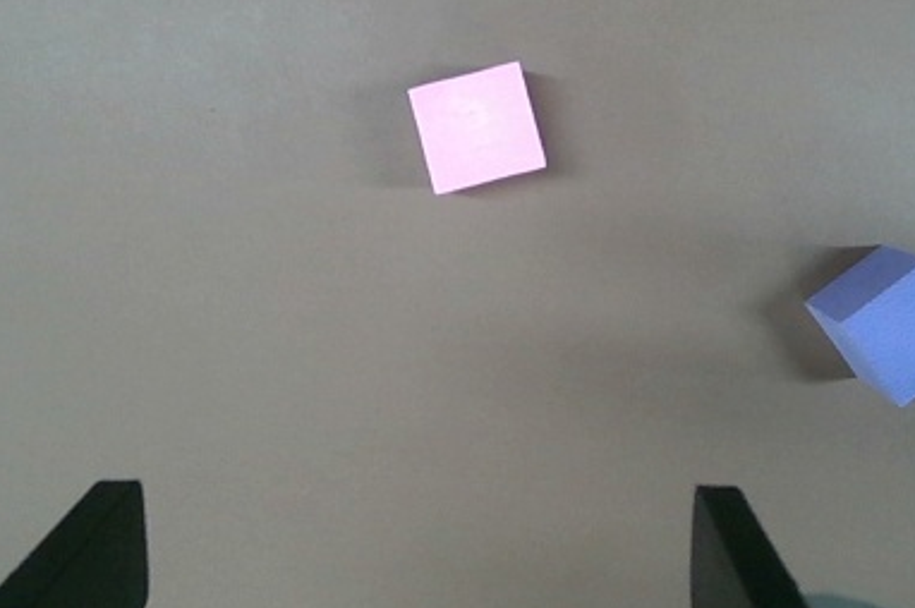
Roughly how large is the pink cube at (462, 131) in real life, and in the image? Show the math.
Physical size ≈ 6.2 cm
Endpoints: (423, 142), (532, 114)
Size in pixels = √((532 − 423)² + (142 − 114)²) = 113 px
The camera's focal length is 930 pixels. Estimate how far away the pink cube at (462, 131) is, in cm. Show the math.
Depth = focal length × physical size / size in pixels = 930 × 6.2 / 113 = 51.0 cm
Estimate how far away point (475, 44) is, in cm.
56.6
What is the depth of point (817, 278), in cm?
57.4
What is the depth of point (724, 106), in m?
0.568
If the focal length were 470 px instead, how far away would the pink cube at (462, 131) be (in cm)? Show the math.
Depth = focal length × physical size / size in pixels = 470 × 6.2 / 113 = 25.8 cm
